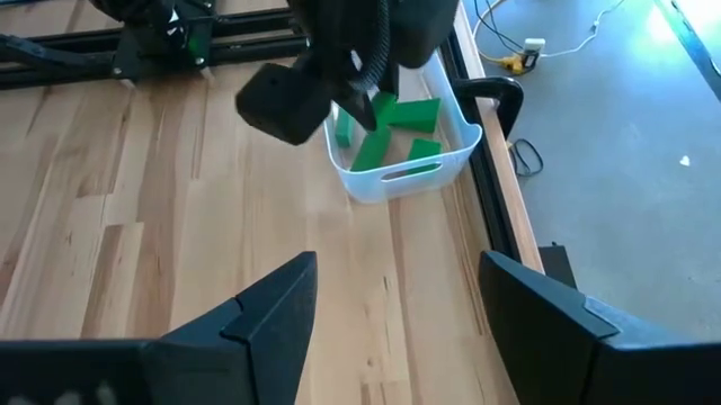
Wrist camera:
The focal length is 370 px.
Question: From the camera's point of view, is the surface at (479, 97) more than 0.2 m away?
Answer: yep

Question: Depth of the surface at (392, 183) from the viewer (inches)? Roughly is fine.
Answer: 14 in

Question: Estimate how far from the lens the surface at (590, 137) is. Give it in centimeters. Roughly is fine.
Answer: 144 cm

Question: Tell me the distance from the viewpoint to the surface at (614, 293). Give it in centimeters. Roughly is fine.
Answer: 119 cm

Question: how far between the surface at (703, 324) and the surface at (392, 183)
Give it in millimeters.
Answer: 1342 mm

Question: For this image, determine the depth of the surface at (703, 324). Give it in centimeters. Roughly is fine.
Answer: 113 cm

